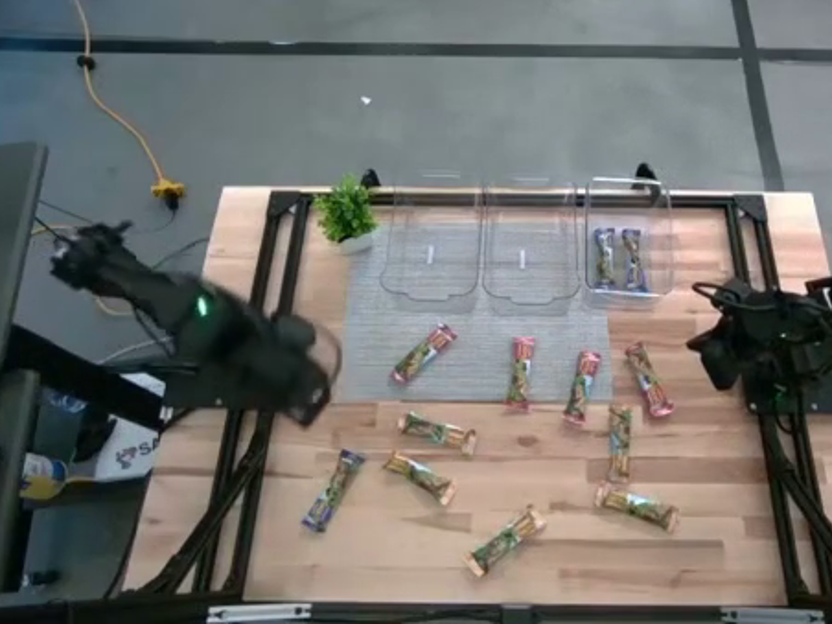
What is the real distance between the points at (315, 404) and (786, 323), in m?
0.585
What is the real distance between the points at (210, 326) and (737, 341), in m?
0.664
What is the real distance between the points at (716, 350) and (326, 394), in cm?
51.6
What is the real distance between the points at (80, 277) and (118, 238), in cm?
6.4
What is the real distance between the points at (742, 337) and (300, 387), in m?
0.581
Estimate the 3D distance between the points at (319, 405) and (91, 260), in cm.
30.4
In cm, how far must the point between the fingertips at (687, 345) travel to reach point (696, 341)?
2.9
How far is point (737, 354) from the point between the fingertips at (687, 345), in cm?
9.2
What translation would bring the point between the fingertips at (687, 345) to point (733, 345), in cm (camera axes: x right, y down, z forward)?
3.6, -0.8, -9.0
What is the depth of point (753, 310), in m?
0.726
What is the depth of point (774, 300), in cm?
70.9
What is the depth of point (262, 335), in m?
0.653
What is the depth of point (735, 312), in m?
0.778
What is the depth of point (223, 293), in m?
0.624
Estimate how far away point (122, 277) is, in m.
0.640
